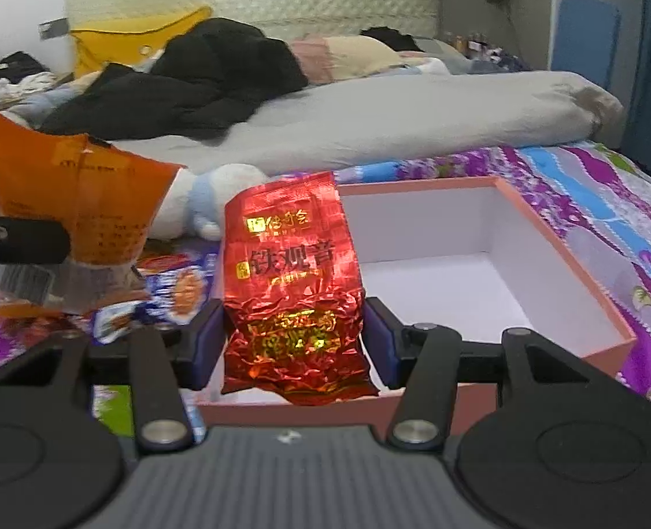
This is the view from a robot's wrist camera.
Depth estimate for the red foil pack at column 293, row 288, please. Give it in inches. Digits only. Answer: 5.6
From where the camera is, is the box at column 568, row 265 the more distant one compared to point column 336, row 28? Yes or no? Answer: No
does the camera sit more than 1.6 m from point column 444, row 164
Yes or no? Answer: No
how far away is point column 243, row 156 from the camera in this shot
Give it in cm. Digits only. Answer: 74.2
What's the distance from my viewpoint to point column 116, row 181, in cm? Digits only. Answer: 17.6
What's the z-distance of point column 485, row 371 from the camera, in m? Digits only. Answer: 0.091
